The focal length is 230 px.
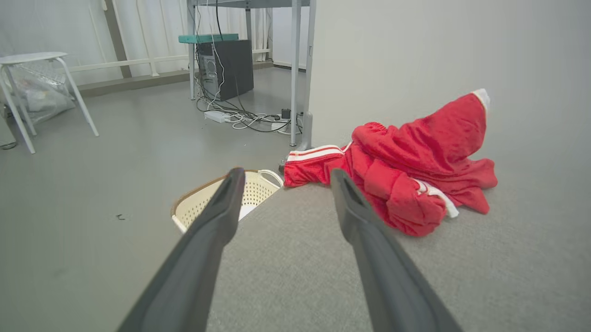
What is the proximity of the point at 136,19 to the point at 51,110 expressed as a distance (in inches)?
44.56

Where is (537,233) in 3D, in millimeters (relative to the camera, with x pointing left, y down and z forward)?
(-287, 85, 253)

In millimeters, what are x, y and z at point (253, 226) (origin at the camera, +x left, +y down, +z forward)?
(52, 84, 293)

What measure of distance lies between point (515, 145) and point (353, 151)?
1.954 feet

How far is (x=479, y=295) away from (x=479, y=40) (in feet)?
2.119

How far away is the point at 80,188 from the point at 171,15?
7.076 ft

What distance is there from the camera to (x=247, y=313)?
19.5cm

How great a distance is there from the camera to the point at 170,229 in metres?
0.762

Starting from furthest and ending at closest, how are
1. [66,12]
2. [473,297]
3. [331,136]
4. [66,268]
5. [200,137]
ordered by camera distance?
1. [66,12]
2. [200,137]
3. [331,136]
4. [66,268]
5. [473,297]

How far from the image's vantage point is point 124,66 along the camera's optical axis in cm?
225.0

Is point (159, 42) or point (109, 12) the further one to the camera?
point (159, 42)

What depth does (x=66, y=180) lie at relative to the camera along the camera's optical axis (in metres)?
1.008

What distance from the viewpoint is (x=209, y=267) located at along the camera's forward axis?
0.067 m

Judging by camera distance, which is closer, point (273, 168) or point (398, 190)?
point (398, 190)

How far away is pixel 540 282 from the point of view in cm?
20.4

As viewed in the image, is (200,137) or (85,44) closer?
(200,137)

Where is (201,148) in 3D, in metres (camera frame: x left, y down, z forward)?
(0.515, -0.074, 1.252)

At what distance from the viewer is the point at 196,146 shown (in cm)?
127.2

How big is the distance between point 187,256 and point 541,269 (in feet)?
1.075

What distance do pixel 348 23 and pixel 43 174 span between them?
5.022ft

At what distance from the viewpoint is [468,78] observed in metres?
0.609

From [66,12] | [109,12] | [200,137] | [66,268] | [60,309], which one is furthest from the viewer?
[109,12]

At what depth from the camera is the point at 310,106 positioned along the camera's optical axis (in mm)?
996
